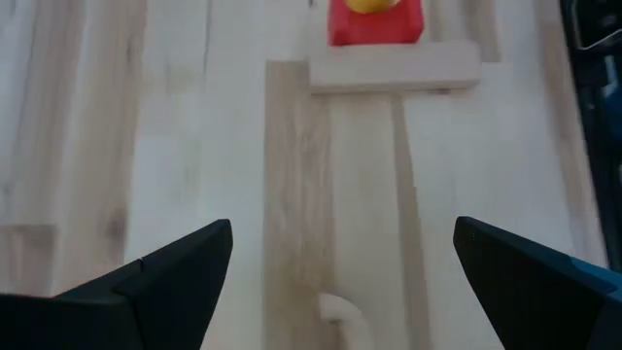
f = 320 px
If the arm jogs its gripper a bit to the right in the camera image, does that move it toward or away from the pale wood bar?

toward

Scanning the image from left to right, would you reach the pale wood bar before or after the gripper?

after

